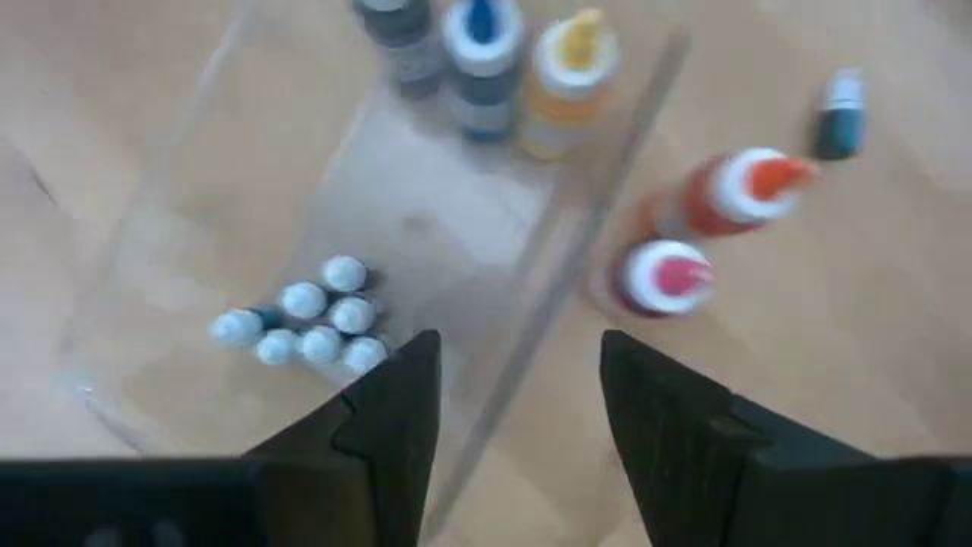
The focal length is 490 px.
Query: What offset, measured in the gripper's frame, separates the fingertips from the orange bottle at pixel (x=729, y=192)?
Result: 8.3 centimetres right, 1.8 centimetres up, 8.9 centimetres forward
